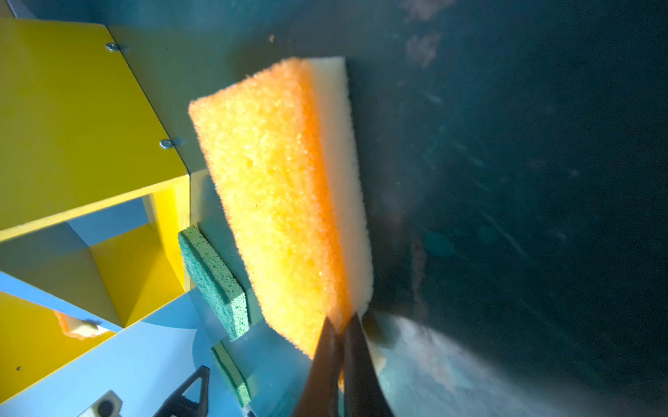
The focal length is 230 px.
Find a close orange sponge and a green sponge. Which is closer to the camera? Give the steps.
Close orange sponge: pixel (275, 125), depth ≈ 7.1 cm
Green sponge: pixel (221, 290), depth ≈ 22.8 cm
Compare the depths: 7.1 < 22.8
Closer to the camera: close orange sponge
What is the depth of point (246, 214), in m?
0.104
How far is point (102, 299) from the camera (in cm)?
44.0
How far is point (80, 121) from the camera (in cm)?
20.5
